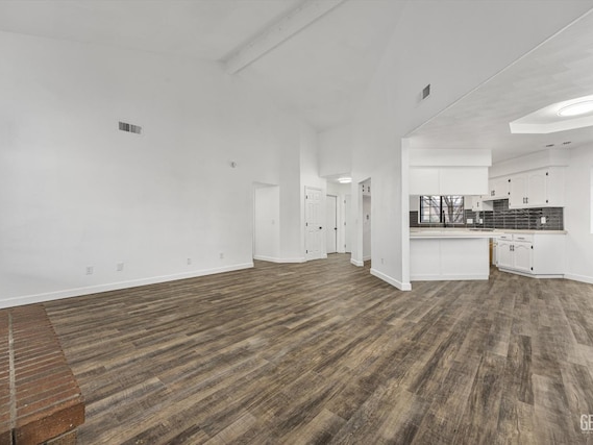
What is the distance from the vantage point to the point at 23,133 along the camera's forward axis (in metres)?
3.79

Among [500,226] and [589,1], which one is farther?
[500,226]

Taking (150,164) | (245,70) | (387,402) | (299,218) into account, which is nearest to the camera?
(387,402)

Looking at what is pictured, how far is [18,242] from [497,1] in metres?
6.05

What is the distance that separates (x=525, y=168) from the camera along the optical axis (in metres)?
6.09

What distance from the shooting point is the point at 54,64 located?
13.2ft

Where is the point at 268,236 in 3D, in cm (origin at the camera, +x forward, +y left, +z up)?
(811, 82, -38)

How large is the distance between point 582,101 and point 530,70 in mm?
1806

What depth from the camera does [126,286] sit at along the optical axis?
471 cm

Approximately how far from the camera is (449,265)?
17.8ft

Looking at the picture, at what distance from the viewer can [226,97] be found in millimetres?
6306

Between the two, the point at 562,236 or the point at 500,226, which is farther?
the point at 500,226

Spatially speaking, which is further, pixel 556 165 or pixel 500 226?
pixel 500 226

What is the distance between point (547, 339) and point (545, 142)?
3.83 meters

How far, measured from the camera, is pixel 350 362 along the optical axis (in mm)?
2268

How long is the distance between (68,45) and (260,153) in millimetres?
3980

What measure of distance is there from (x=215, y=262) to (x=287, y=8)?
4.78 metres

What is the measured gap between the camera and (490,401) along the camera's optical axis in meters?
1.81

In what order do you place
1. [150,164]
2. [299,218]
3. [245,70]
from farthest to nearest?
[299,218]
[245,70]
[150,164]

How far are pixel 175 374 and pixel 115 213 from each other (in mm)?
3555

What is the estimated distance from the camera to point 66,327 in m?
2.93

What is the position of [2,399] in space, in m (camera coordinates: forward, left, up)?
(1.02, 1.09, -0.65)

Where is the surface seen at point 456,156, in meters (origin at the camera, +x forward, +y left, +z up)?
(5.47, -3.01, 1.24)
